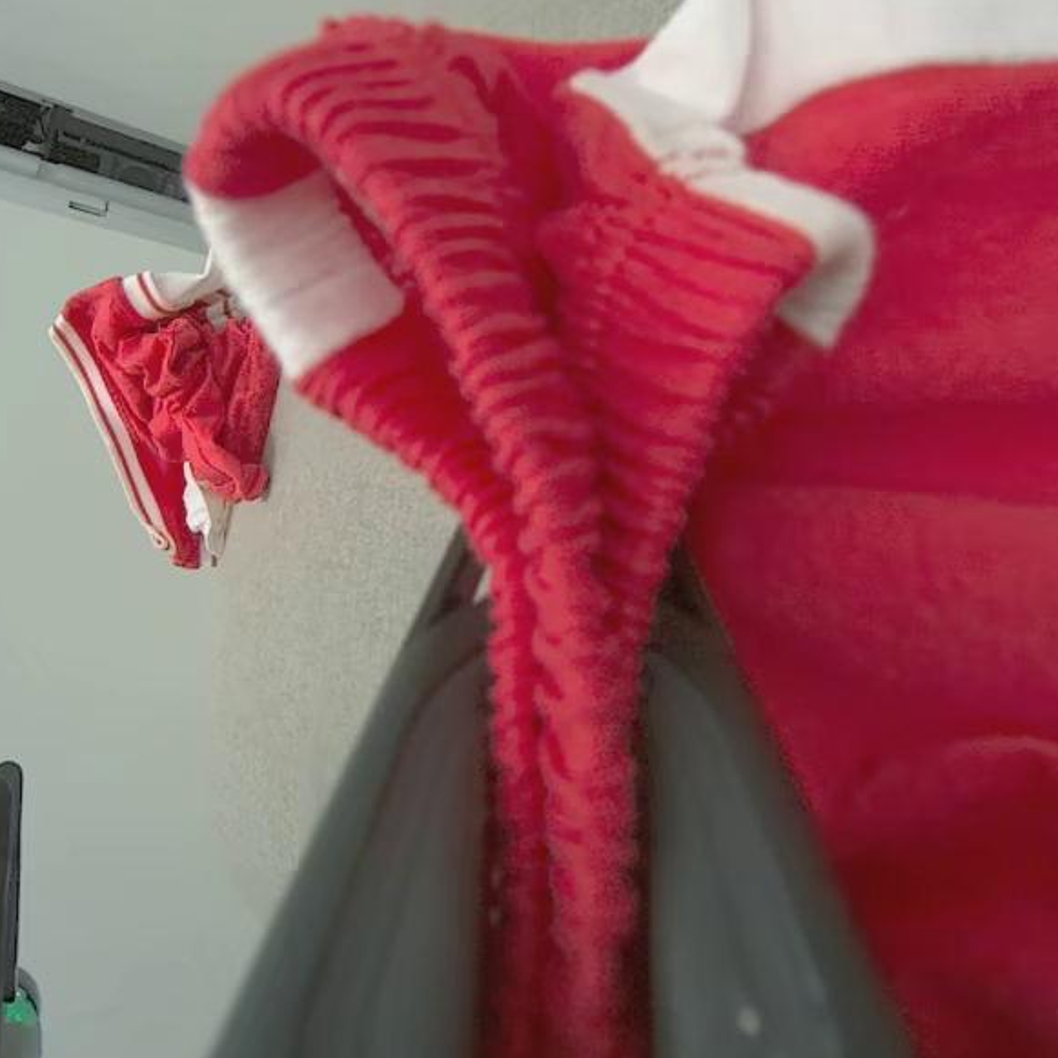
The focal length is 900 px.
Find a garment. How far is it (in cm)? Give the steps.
Position in the image: (172, 361)
Opposite edges: (130, 275), (234, 501)
Size in the image = sqrt((234 - 130)**2 + (501 - 275)**2) = 249 px
Physical size ~ 14.1 cm
Depth = focal length * physical size / size in the image = 900 * 14.1 / 249 = 51.0 cm
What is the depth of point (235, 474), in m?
0.494
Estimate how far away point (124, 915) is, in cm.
79.5
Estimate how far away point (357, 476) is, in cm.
39.2
